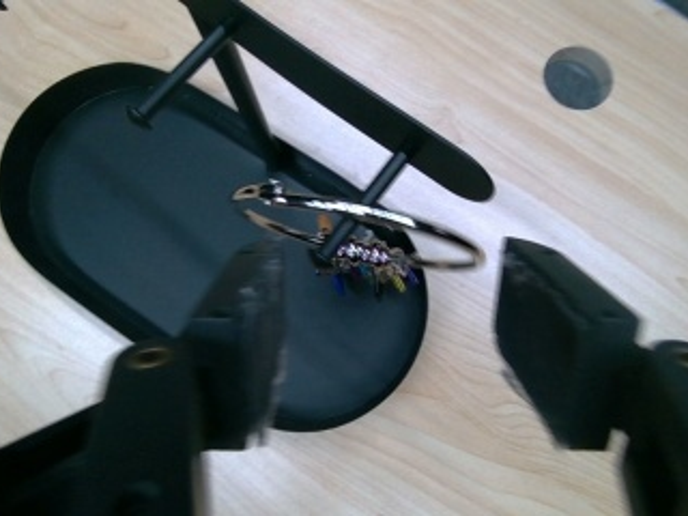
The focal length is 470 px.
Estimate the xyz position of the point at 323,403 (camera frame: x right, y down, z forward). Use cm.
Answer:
(-1.3, 9.4, 30.2)

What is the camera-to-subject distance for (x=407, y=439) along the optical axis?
29.8cm

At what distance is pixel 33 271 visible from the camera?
1.062 ft

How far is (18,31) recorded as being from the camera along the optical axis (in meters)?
0.352

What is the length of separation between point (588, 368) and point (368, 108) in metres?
0.087

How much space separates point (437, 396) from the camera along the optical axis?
11.87 inches

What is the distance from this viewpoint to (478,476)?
29.3cm

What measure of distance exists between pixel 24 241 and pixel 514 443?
0.345 m

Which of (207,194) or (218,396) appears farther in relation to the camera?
(207,194)

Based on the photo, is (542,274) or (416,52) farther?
(416,52)

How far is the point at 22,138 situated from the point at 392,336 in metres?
0.275

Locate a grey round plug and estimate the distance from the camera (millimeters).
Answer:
(575, 74), 337 millimeters

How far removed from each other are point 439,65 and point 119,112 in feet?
0.765

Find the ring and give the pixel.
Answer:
(364, 216)

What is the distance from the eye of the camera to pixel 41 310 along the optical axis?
1.046 ft

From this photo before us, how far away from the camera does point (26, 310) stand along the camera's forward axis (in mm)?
319

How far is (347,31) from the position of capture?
345 mm

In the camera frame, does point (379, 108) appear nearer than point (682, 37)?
Yes

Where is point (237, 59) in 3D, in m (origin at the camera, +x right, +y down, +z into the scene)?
(-0.045, -0.085, 0.200)
